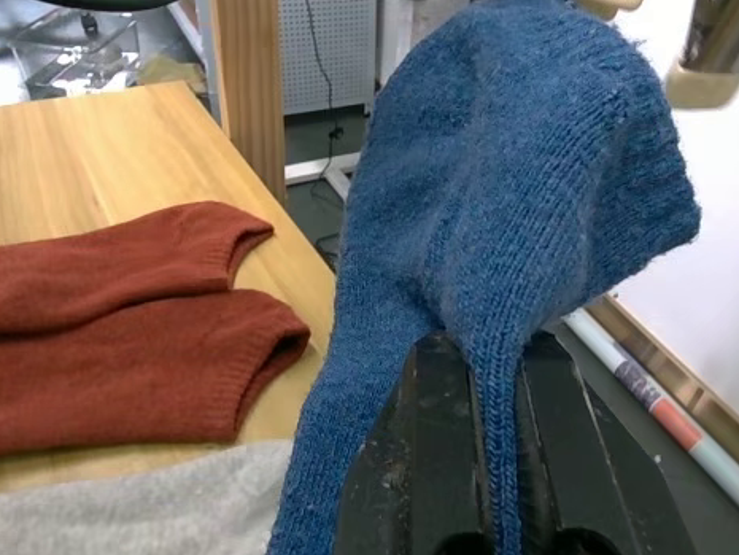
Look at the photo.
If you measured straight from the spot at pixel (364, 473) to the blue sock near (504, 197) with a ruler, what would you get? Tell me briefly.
distance from the spot at pixel (364, 473) to the blue sock near (504, 197) is roughly 4.4cm
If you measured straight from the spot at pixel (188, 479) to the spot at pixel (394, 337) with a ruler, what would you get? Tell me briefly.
distance from the spot at pixel (188, 479) to the spot at pixel (394, 337) is roughly 19.2cm
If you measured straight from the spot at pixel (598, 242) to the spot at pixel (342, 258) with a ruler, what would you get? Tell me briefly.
distance from the spot at pixel (598, 242) to the spot at pixel (342, 258) is roughly 5.7cm
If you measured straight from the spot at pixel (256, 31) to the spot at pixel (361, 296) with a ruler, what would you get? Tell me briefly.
distance from the spot at pixel (256, 31) to the spot at pixel (361, 296) is roughly 41.7cm
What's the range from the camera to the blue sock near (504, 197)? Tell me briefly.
The blue sock near (504, 197) appears at a camera distance of 8.8cm.
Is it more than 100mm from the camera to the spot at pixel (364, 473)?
No.
